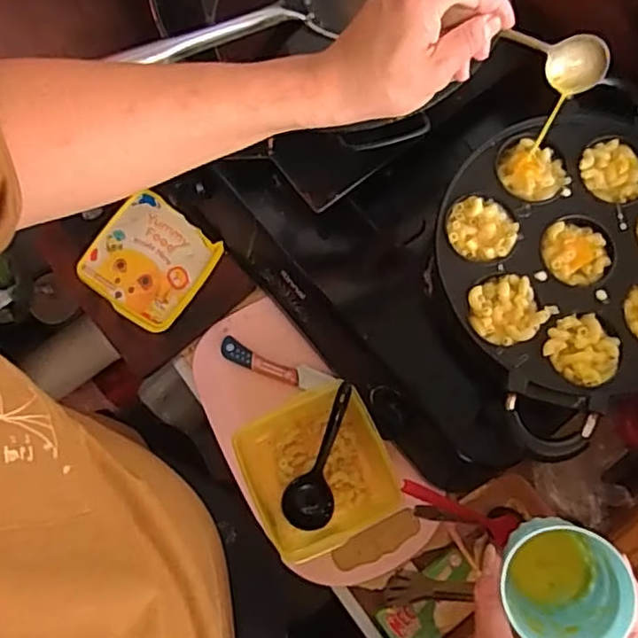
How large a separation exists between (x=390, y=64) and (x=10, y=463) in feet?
1.022

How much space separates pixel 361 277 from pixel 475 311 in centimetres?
30.5

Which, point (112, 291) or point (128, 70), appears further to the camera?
point (112, 291)

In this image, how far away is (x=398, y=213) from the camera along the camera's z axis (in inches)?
31.41

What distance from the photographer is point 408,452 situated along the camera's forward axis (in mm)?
693

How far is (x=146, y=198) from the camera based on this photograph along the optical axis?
2.541ft

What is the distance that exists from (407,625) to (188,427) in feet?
2.089

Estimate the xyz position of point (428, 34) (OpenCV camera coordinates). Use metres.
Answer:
(0.069, -0.181, 0.397)

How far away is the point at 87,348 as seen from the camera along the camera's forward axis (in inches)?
50.32

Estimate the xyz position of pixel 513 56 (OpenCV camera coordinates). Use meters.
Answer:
(0.198, -0.268, 0.639)

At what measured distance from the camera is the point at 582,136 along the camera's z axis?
61.9 centimetres

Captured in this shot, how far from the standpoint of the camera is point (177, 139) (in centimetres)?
41.3

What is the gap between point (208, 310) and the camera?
29.73 inches

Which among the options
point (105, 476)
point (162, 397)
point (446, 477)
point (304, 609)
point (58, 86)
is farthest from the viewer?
point (162, 397)

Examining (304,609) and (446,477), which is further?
(304,609)

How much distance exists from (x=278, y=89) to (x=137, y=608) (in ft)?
1.051

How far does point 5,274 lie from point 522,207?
0.657 meters

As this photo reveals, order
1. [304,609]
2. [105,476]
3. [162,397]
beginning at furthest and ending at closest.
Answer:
[162,397]
[304,609]
[105,476]

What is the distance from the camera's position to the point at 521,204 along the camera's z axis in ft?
1.991

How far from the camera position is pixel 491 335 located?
583 millimetres

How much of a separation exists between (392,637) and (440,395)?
261mm

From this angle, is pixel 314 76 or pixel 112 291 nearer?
pixel 314 76

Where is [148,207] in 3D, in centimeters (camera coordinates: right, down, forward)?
(-21.1, -13.8, 77.6)
